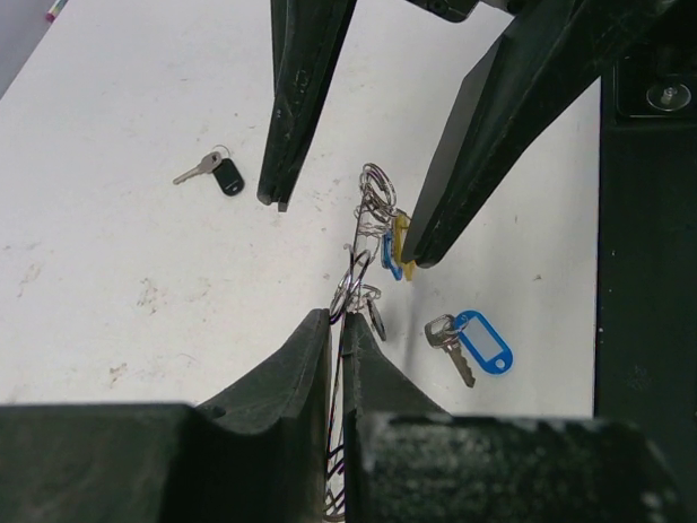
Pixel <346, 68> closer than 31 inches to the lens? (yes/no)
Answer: Yes
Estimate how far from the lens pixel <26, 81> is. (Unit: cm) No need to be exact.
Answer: 63 centimeters
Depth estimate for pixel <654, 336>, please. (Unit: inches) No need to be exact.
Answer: 12 inches
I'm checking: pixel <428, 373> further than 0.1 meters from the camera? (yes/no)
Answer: Yes
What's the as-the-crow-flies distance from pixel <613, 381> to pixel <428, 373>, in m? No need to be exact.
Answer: 0.11 meters
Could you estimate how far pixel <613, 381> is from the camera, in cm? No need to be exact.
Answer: 30 centimeters
